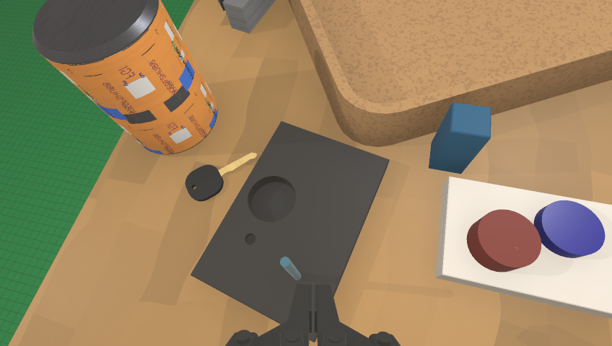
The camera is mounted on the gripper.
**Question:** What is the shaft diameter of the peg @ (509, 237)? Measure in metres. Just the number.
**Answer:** 0.034

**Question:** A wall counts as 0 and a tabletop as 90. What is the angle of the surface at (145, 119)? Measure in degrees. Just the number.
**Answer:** 0

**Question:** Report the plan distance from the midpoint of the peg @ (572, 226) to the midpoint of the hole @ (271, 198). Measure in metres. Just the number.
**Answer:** 0.188

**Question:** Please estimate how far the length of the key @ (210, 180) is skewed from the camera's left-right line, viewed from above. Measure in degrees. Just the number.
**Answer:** 30

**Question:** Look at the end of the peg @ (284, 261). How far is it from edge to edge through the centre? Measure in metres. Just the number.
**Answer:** 0.005

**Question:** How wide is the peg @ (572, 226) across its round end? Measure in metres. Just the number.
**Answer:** 0.034

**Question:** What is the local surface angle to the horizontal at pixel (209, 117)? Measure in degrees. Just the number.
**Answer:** 90

